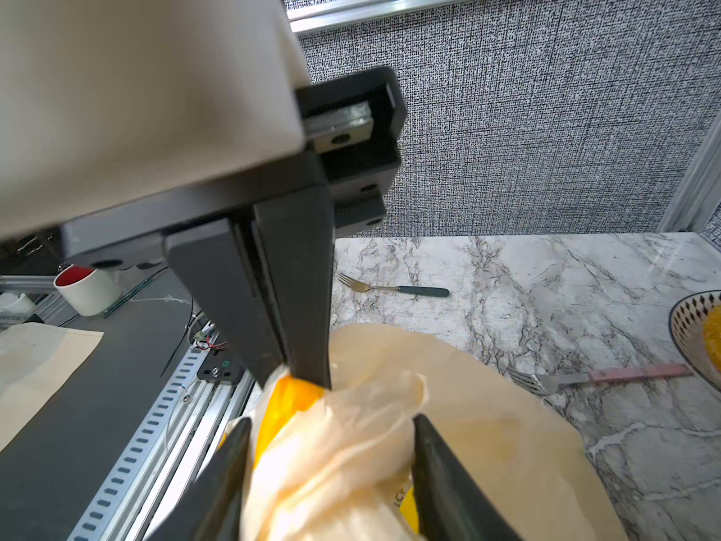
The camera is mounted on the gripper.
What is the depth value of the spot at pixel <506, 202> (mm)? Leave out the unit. 682
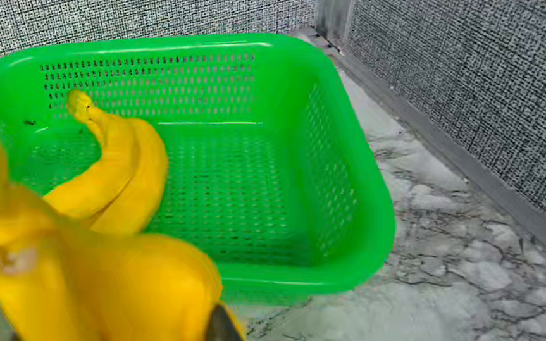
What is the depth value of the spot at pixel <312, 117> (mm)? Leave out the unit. 437
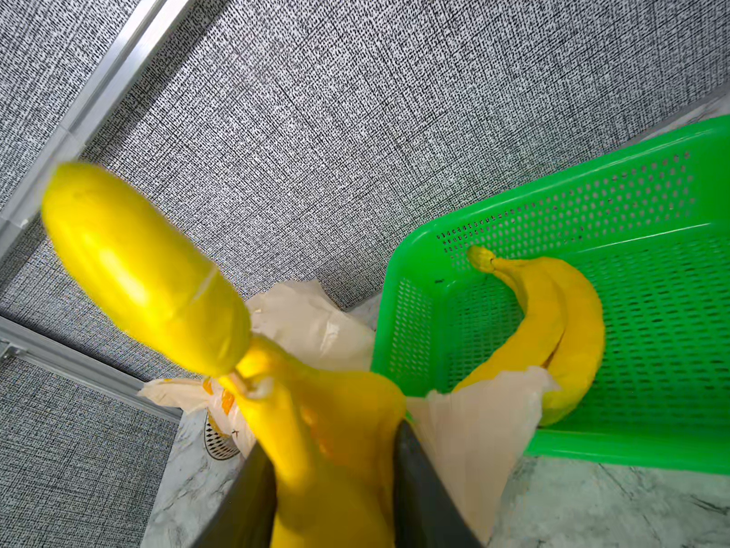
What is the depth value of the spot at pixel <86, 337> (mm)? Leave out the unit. 629
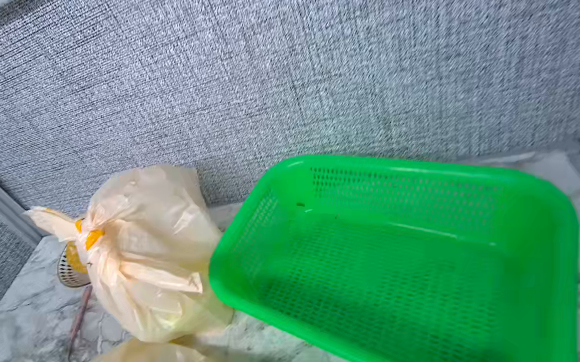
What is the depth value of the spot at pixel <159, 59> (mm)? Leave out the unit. 544
